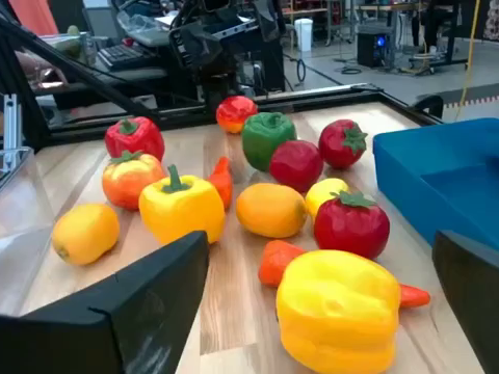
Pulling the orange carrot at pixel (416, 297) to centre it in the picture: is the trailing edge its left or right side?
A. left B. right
B
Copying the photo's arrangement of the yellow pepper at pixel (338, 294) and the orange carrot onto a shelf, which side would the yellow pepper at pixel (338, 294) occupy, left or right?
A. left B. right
A
